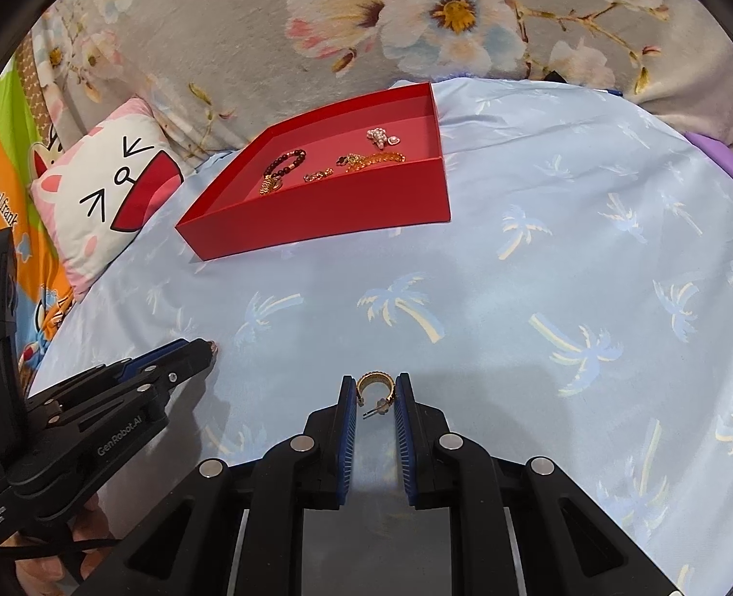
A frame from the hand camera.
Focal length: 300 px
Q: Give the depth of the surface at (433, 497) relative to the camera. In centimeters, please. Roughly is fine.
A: 6 cm
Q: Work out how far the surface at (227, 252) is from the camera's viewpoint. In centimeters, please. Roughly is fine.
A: 25 cm
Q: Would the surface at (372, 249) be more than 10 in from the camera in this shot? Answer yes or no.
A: no
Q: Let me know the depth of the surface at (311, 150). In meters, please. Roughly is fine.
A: 0.37 m
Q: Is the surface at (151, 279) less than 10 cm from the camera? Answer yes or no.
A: no
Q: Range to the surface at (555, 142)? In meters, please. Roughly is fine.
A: 0.23 m
